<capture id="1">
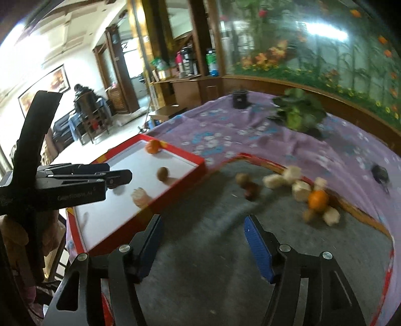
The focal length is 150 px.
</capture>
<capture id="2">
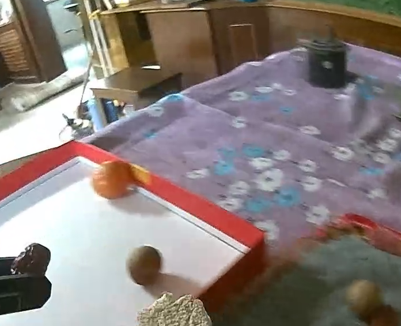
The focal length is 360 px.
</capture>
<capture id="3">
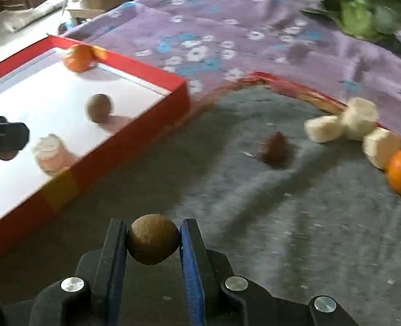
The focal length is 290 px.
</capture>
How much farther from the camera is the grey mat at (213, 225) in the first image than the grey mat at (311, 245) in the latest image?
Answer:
3.1 cm
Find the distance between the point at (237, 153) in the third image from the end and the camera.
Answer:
30.9 cm
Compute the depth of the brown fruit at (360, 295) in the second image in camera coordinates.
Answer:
17.8 cm
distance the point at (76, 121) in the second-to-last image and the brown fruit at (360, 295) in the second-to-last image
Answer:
208.4 cm
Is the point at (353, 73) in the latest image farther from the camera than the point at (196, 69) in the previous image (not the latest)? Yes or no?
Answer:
No
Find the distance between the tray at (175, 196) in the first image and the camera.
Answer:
23.9 cm
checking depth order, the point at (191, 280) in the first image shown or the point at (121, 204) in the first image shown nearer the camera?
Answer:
The point at (191, 280) in the first image shown
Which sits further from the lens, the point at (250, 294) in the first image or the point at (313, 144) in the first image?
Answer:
The point at (313, 144) in the first image
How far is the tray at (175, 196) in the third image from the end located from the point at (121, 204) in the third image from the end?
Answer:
10.3 cm
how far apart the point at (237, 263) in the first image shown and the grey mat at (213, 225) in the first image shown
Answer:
6.2 cm
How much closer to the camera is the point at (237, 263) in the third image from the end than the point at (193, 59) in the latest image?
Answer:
15.9 cm
